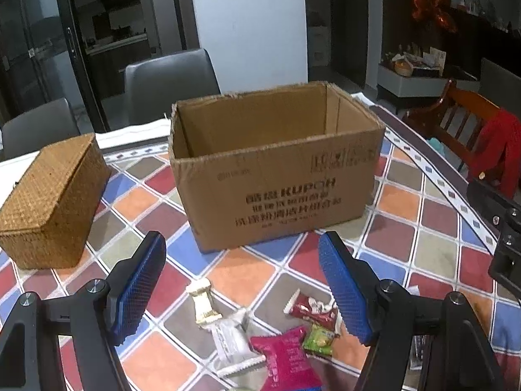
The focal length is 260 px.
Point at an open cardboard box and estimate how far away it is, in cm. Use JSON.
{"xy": [274, 176], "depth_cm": 25.8}
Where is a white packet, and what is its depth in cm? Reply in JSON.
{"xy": [234, 342], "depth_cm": 20.5}
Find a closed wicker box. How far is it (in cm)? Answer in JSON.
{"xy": [52, 201], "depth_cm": 29.5}
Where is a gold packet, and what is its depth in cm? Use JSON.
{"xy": [204, 302], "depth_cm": 25.9}
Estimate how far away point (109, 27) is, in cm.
292.6
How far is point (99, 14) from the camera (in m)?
2.744
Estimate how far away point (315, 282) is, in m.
0.273
